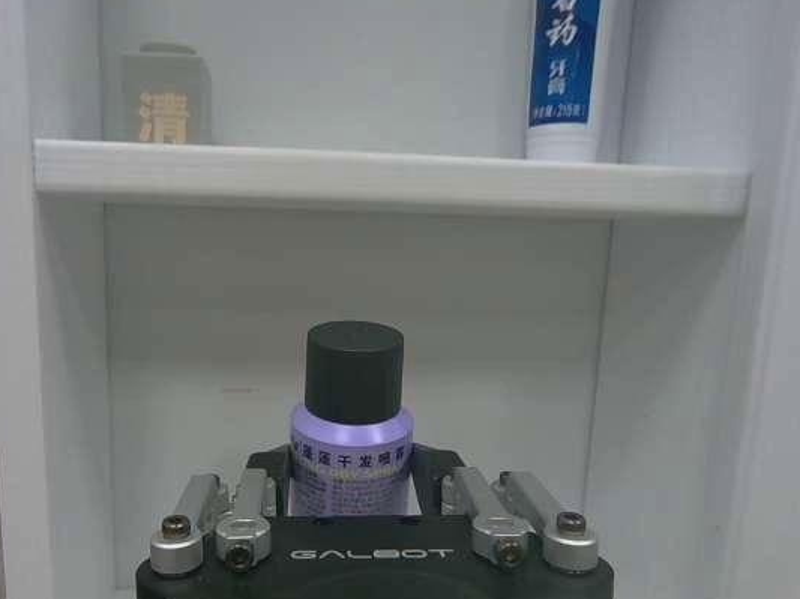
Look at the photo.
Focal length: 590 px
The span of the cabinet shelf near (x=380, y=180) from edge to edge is 0.019 m.
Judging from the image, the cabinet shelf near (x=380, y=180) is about 0.247 m long.
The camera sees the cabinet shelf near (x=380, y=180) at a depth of 0.201 m.
